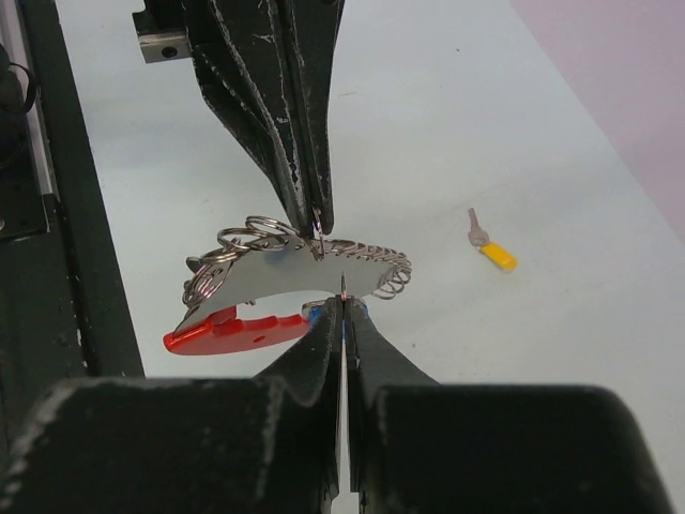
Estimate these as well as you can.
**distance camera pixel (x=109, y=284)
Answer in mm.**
389 millimeters.

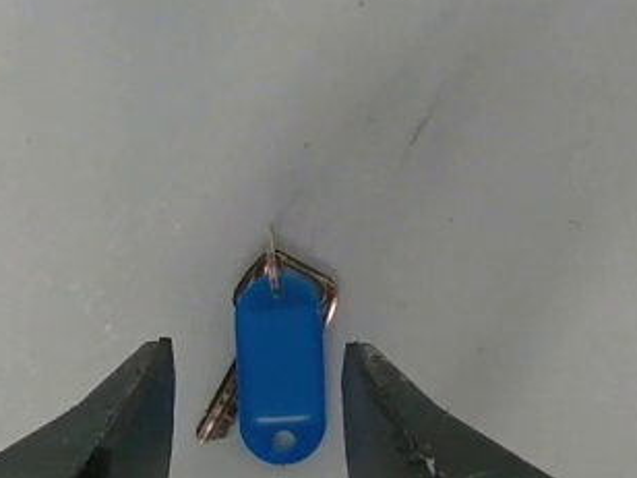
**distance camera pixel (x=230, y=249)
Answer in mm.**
205 millimeters.

